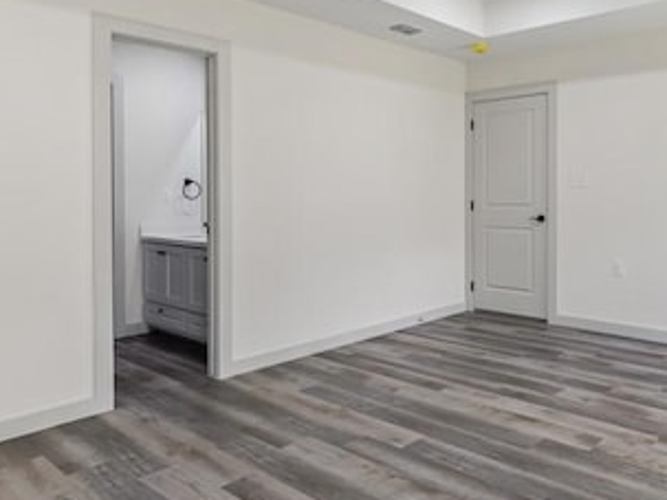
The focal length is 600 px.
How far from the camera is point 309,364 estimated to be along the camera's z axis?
173 inches

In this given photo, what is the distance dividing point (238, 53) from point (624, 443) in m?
3.28

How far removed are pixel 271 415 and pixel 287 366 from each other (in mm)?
918

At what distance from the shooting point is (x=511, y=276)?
565 centimetres

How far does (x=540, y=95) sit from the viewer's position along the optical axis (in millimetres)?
5166

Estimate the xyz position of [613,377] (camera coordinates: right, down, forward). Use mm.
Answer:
(1831, 827, 3746)

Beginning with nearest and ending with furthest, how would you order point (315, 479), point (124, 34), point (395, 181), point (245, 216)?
point (315, 479) → point (124, 34) → point (245, 216) → point (395, 181)

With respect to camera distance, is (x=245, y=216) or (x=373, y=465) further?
(x=245, y=216)

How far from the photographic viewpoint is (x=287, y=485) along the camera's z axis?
2663mm

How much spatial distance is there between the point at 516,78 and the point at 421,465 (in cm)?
386

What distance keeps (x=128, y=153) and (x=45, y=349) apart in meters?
2.37

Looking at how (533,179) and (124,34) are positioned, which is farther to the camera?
(533,179)

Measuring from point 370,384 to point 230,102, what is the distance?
205 cm

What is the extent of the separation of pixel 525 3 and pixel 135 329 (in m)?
4.24

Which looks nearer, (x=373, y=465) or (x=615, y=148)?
(x=373, y=465)

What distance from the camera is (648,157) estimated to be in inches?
174

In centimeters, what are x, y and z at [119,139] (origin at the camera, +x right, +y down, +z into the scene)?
(-174, -96, 532)

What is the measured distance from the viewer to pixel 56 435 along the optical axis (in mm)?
3382

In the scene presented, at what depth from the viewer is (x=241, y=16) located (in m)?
4.03

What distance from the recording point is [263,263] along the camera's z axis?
434 centimetres

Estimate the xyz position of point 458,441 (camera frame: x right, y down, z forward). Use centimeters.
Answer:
(63, 93, 297)

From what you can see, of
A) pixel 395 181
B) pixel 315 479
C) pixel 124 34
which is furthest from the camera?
pixel 395 181

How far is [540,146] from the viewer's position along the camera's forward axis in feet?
17.2
